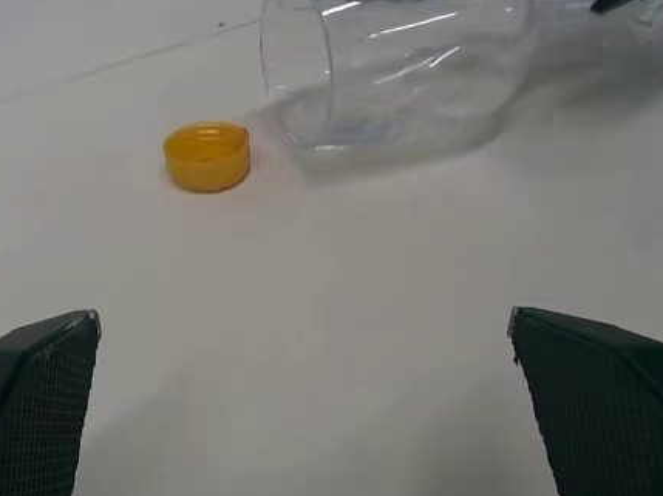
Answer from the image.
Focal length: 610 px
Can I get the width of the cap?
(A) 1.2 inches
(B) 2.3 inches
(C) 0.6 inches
A
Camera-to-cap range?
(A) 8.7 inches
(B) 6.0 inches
A
